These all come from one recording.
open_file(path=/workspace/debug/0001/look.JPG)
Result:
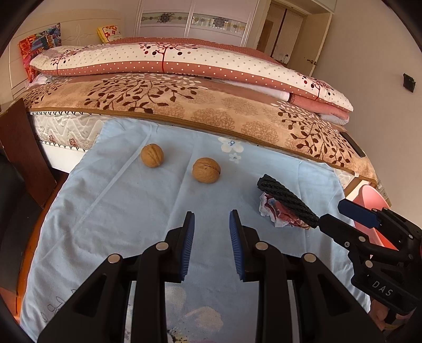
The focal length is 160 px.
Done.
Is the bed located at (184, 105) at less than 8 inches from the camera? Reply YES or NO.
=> NO
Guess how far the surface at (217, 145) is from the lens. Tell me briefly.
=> I'd estimate 11.0 inches.
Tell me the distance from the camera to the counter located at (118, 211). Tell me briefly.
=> The depth is 6.7 inches.
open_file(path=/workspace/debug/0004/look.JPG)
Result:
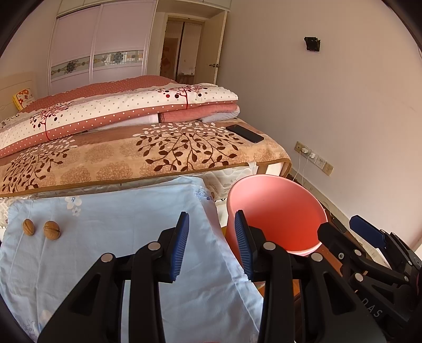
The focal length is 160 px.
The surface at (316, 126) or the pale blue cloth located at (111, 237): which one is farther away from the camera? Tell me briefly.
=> My answer is the surface at (316, 126).
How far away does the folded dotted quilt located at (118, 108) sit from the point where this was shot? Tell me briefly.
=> Roughly 19.0 inches.
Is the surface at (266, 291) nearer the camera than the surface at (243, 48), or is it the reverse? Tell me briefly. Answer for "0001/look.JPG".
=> Pretty sure it's the surface at (266, 291).
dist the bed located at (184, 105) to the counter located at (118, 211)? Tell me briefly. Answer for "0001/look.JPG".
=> Estimated: 11.7 inches.
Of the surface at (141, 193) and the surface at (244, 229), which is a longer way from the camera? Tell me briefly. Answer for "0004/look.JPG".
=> The surface at (141, 193) is the farther one.
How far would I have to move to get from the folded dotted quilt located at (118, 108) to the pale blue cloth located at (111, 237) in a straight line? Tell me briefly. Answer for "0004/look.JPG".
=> Roughly 18.2 inches.
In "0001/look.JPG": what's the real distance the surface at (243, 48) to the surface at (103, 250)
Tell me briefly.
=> It's about 66.8 inches.
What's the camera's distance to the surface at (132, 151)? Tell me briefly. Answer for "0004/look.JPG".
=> 16.9 inches from the camera.
